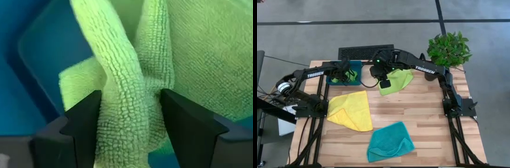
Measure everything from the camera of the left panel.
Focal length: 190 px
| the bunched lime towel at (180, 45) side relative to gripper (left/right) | right |
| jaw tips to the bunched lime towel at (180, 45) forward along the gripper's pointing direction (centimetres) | 2.0 |
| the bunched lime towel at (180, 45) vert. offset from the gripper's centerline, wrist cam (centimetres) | up: 2.6 |
